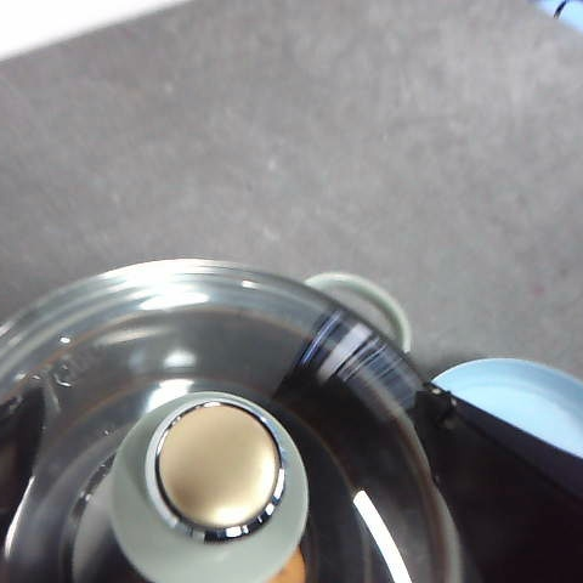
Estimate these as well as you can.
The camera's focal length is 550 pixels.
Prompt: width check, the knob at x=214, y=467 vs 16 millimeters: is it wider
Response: Yes

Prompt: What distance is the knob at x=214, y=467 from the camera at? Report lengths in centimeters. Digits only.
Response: 17.9

